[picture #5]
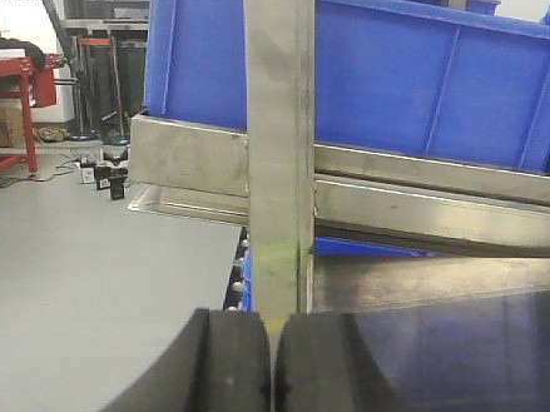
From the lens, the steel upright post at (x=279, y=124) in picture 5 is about 23.0in away.
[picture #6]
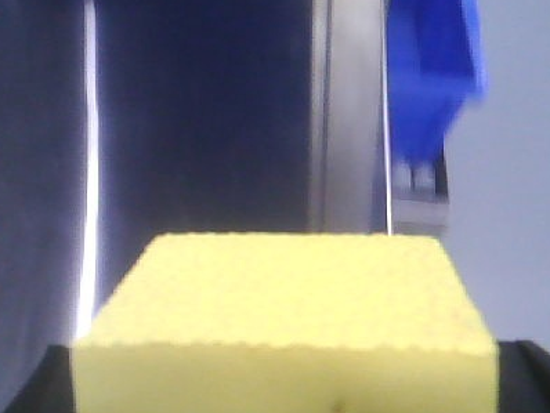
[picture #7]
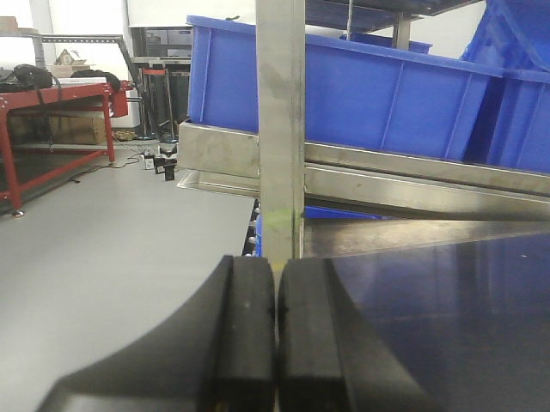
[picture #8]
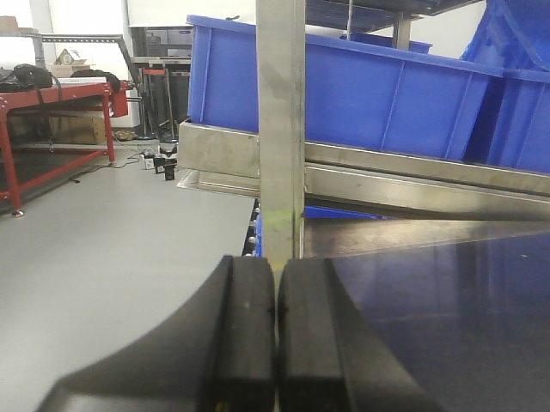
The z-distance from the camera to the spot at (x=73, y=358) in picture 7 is 54.1in.
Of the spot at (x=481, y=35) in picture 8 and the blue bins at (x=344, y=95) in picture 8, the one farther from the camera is the spot at (x=481, y=35) in picture 8.
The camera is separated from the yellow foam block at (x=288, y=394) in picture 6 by 3.1in.
